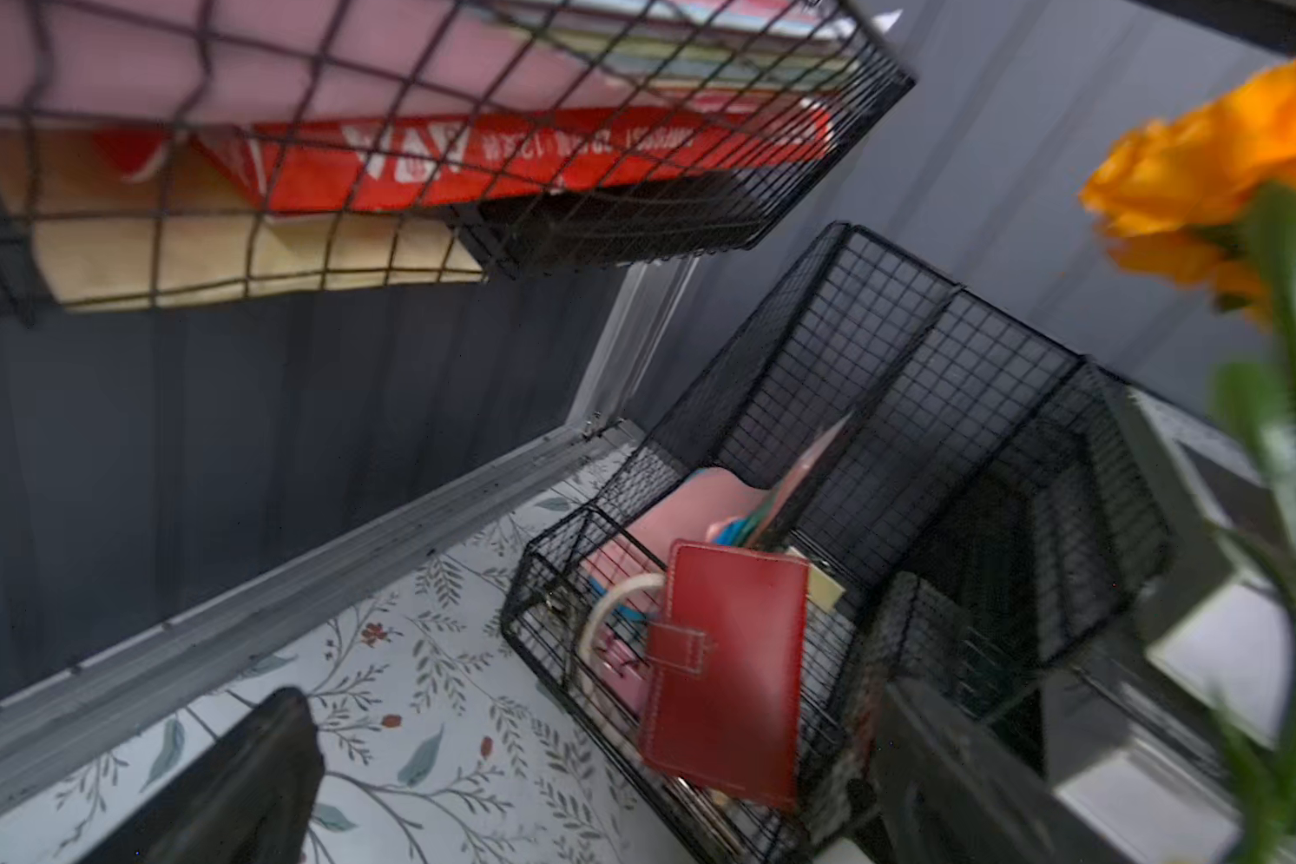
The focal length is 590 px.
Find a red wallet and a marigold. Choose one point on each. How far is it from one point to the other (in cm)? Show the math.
Red wallet: pixel (729, 672), depth ≈ 28.6 cm
Marigold: pixel (1272, 132), depth ≈ 12.9 cm
Offset in the image plane ≈ 20.3 cm
Depth offset = 28.6 - 12.9 = 15.7 cm
Distance = √(offset in the image plane² + depth offset²) = √(20.3² + 15.7²) = 25.7 cm
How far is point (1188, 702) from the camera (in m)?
0.21
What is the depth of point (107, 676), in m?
0.28
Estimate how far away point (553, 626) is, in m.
0.37
